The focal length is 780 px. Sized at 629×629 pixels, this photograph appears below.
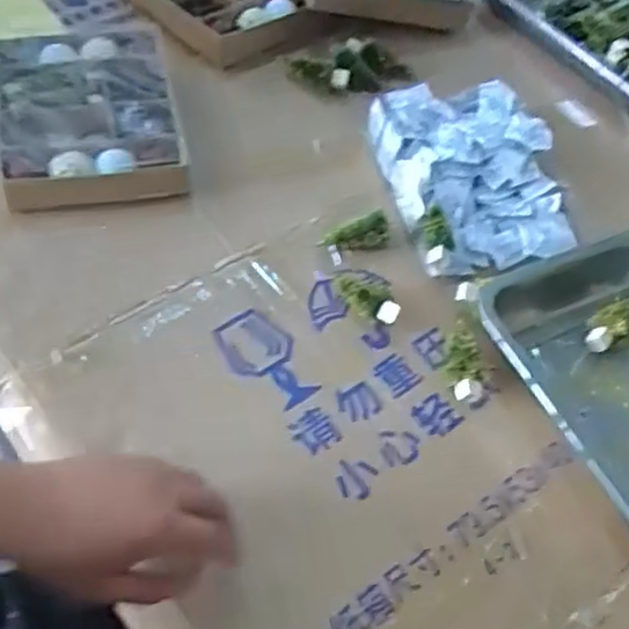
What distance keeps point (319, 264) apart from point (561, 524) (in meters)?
0.301

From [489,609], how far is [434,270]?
298mm

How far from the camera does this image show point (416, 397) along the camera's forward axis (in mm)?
647

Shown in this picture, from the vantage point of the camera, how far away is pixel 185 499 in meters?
0.487

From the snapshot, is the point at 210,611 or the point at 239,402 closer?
the point at 210,611

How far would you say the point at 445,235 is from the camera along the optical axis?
70.9 cm

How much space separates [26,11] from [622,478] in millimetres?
799

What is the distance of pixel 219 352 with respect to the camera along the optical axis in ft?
2.168

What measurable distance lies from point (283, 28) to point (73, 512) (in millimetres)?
620

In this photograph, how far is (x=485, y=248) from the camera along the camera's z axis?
2.460 feet

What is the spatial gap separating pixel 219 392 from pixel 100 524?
0.191 metres

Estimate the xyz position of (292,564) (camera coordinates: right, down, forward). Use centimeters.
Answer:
(-1.6, 17.8, 55.5)

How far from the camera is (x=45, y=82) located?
770 mm

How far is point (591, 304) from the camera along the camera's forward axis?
0.708 meters

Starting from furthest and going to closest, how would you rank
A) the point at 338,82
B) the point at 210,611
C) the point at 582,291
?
the point at 338,82, the point at 582,291, the point at 210,611

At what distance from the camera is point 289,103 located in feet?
2.792

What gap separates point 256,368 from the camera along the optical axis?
2.155 feet

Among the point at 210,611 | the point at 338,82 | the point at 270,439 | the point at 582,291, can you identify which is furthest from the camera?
the point at 338,82

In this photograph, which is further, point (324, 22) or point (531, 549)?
point (324, 22)

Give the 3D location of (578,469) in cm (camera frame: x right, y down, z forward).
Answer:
(21.1, 12.4, 61.7)

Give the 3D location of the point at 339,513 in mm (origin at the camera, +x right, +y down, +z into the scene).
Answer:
(19, 149, 583)

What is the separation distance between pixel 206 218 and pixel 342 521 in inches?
12.91

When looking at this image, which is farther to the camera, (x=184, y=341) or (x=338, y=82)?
(x=338, y=82)
